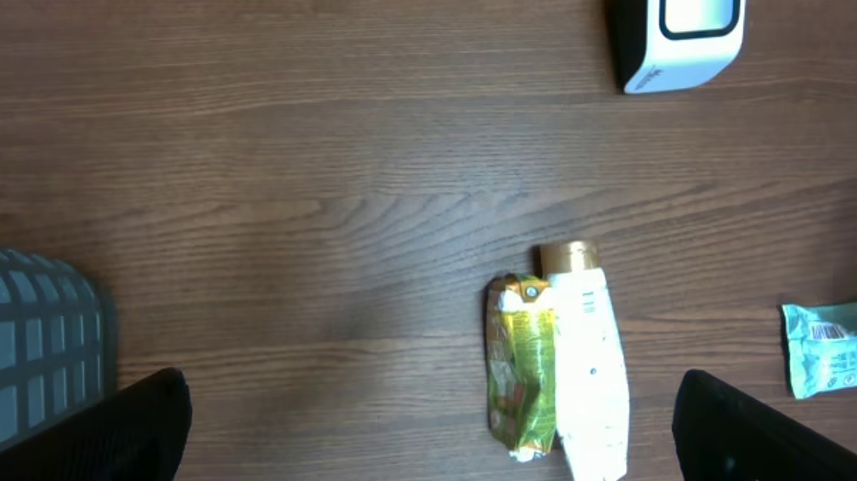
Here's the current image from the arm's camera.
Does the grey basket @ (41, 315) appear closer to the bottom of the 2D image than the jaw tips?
no
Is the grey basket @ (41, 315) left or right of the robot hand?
left
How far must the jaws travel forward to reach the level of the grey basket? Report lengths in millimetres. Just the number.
159
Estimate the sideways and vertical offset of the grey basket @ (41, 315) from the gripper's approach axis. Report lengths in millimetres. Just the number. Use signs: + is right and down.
(-236, 98)
